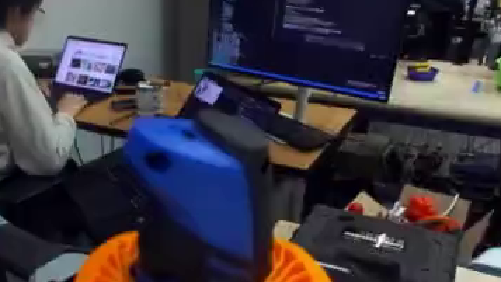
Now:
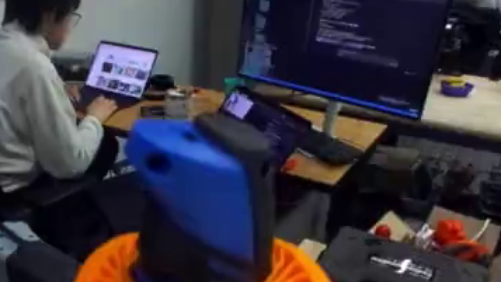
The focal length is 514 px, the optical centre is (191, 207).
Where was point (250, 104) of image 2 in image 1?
[219, 90]
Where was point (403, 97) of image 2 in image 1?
[370, 80]
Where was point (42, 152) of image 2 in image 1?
[17, 150]
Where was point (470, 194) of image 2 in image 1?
[440, 176]
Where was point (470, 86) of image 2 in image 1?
[436, 70]
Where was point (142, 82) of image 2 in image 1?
[112, 76]
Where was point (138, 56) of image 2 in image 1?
[106, 51]
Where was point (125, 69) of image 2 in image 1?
[94, 64]
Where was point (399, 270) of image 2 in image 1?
[373, 244]
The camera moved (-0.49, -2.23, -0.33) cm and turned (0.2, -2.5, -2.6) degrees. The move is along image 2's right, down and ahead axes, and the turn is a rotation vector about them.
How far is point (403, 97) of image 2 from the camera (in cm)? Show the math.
Match in image 1: (370, 80)
Lens distortion: small
Corrected for the turn = (370, 80) rotated by (-0.2, 2.5, 2.6) degrees = (401, 89)
Parallax in y = 89 − 97 = -8 px, too small to triangulate
Estimated depth ≈ 138.8 cm
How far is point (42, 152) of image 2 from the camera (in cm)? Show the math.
Match in image 1: (17, 150)
Lens distortion: small
Corrected for the turn = (17, 150) rotated by (-0.2, 2.5, 2.6) degrees = (44, 145)
Parallax in y = 145 − 152 = -7 px, too small to triangulate
Estimated depth ≈ 154.3 cm
